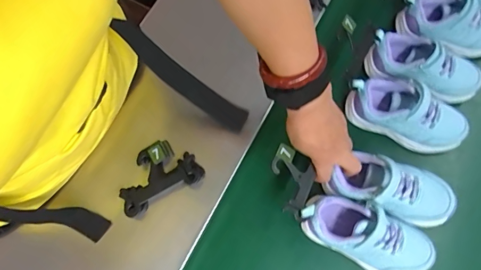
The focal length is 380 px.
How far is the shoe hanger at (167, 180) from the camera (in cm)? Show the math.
Opposite edges: (119, 196), (193, 154)
Physical span parallel to the image plane: about 11.4 cm
Span in pixels = sqrt((193 - 119)^2 + (196 - 154)^2) = 85 px
Distance = focal length * physical span / span in pixels = 380 * 11.4 / 85 = 51.0 cm
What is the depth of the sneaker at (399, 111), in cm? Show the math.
Opposite edges: (351, 84), (467, 135)
Physical span parallel to the image plane: about 17.4 cm
Span in pixels = sqrt((467 - 351)^2 + (135 - 84)^2) = 127 px
Distance = focal length * physical span / span in pixels = 380 * 17.4 / 127 = 52.1 cm
